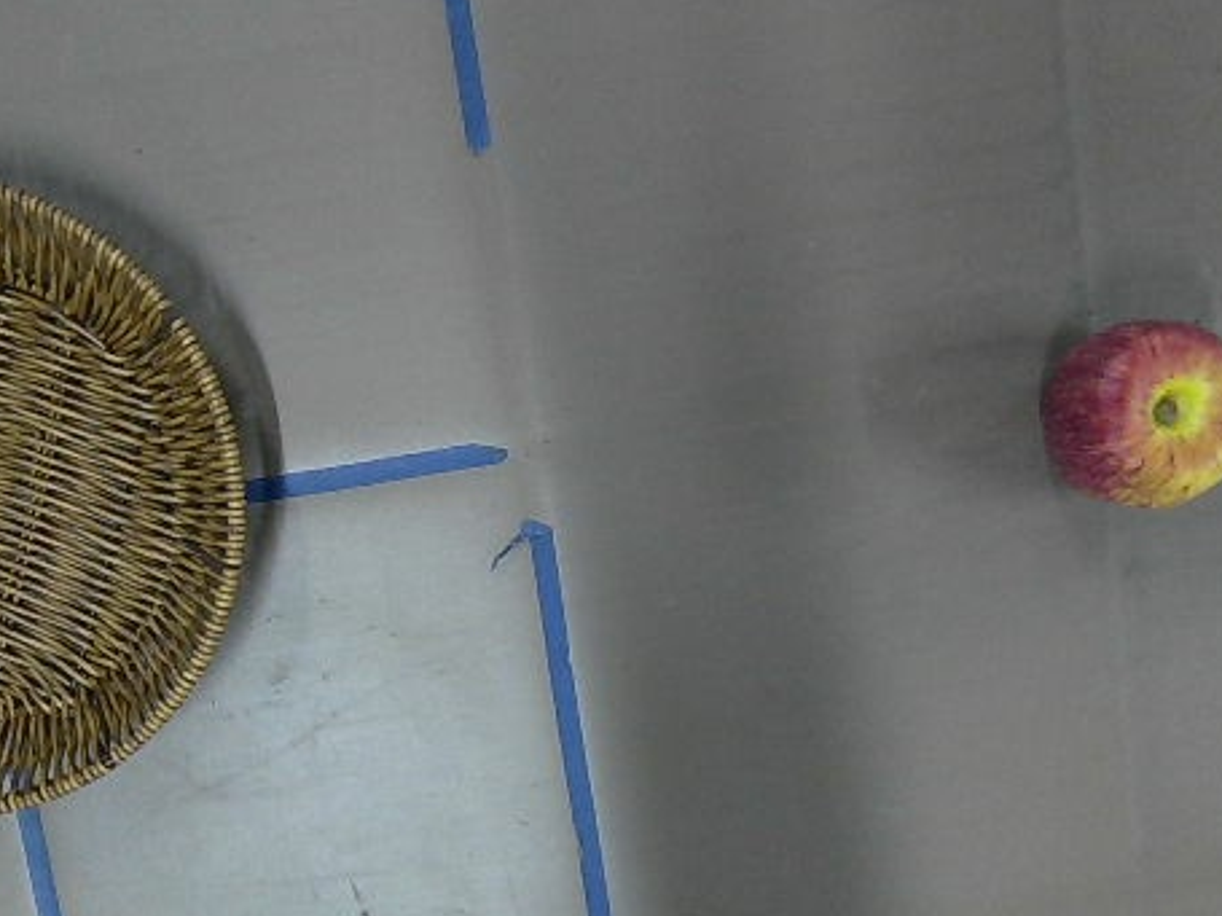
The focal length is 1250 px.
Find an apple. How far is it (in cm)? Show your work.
Location: (1148, 398)
Edges: (1144, 321), (1144, 506)
Span in pixels = 506 - 321 = 185 px
Actual span ≈ 6.8 cm
Distance = focal length · actual span / span in pixels = 1250 · 6.8 / 185 = 45.9 cm
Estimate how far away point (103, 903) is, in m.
0.543
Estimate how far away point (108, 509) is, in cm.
51.4
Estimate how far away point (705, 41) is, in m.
0.496
